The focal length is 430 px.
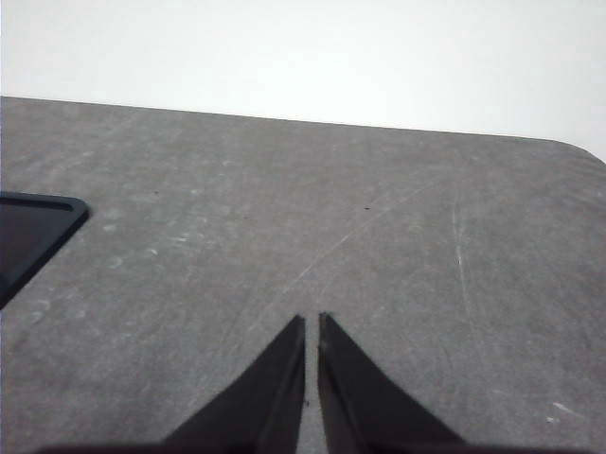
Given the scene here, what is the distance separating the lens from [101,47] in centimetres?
65.6

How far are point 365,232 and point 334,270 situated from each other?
74 mm

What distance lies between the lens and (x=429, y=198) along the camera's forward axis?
50.1 centimetres

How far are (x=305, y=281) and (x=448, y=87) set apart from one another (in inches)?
18.82

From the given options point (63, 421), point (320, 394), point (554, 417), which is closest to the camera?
point (320, 394)

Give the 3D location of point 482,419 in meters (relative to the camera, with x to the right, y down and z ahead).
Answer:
(0.100, 0.113, 0.251)

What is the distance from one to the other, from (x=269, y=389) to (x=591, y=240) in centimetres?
46.6

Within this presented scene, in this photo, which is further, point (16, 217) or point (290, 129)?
point (290, 129)

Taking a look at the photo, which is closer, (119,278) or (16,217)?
(119,278)

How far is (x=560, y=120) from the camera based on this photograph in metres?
0.702

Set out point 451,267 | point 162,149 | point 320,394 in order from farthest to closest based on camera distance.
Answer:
1. point 162,149
2. point 451,267
3. point 320,394

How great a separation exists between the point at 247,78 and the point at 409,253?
0.427 m

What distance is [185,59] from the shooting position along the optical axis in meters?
0.663

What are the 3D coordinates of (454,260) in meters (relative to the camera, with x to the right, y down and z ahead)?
(0.130, 0.032, 0.392)

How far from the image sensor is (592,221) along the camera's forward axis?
1.575 feet

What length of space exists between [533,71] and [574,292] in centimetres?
43.7

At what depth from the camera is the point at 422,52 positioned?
2.145 ft

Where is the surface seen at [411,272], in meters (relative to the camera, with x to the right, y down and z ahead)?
(0.087, 0.041, 0.371)

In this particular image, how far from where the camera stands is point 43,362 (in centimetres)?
26.0

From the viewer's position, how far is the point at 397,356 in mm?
288

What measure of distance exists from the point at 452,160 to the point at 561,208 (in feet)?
0.528

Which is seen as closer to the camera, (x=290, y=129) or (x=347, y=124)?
(x=290, y=129)

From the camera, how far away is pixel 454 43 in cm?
64.6
